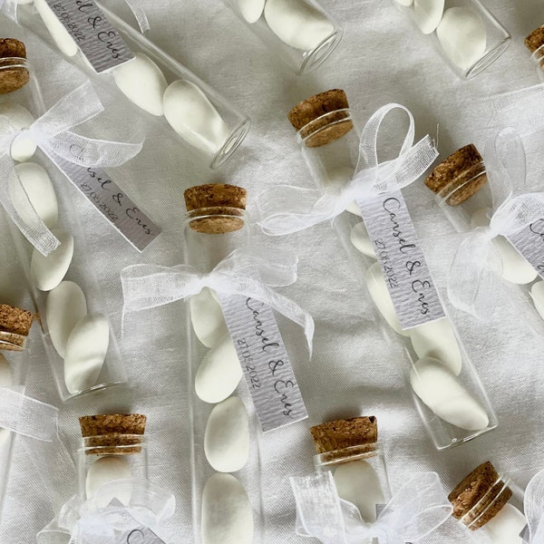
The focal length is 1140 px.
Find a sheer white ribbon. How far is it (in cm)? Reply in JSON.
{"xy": [220, 280], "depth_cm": 36.8}
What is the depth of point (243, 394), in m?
0.379
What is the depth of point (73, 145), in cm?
38.0
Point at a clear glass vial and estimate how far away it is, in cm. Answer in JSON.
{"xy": [417, 342], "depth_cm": 38.3}
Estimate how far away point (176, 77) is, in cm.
39.3
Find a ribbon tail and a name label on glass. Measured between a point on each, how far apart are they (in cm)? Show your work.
Ribbon tail: pixel (475, 276), depth: about 37.7 cm
Name label on glass: pixel (401, 260), depth: about 37.4 cm
Difference across the image: about 2.6 cm
Depth difference = 37.7 - 37.4 = 0.3 cm
Total distance = sqrt(difference across the image^2 + depth difference^2) = sqrt(2.6^2 + 0.3^2) = 2.6 cm
